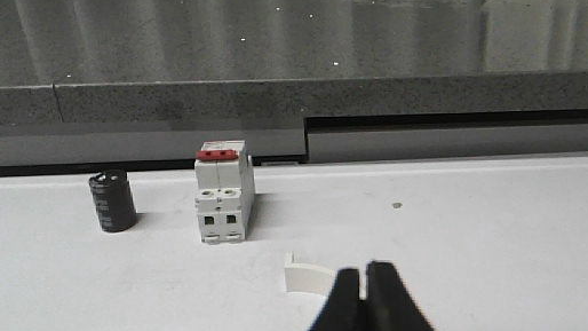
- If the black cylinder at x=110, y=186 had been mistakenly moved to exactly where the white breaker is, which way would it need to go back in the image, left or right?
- Left
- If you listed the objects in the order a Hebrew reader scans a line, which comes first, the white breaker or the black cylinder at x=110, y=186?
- The white breaker
